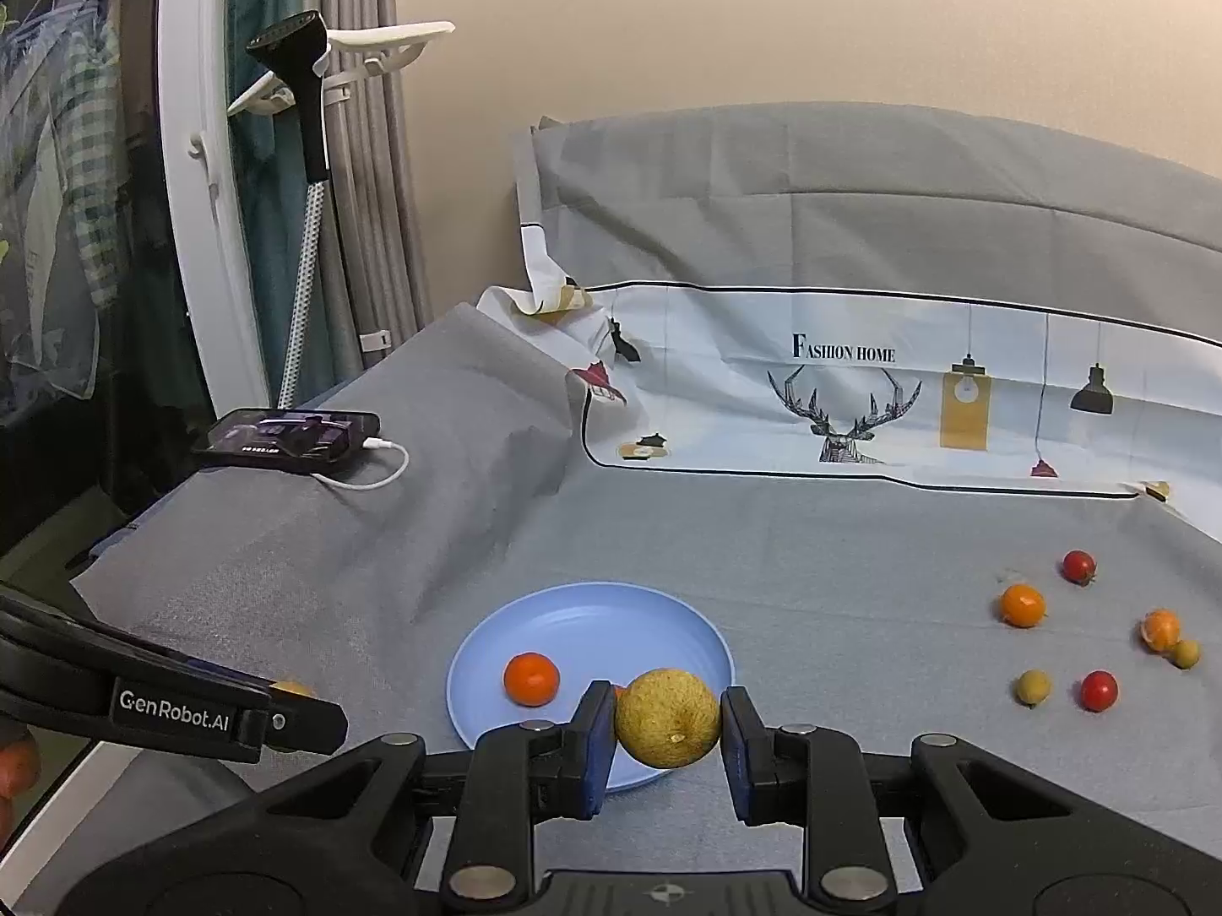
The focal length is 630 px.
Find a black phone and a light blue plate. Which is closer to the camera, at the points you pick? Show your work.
Black phone: at (293, 440), depth ≈ 41.7 cm
Light blue plate: at (598, 631), depth ≈ 48.4 cm
Depths: 41.7 < 48.4
Closer: black phone
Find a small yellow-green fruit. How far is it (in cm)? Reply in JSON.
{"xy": [1034, 684], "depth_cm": 40.3}
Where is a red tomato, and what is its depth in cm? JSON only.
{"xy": [1099, 687], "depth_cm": 38.7}
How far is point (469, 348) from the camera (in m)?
0.565
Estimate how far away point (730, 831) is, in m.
0.348
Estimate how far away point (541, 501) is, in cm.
63.0
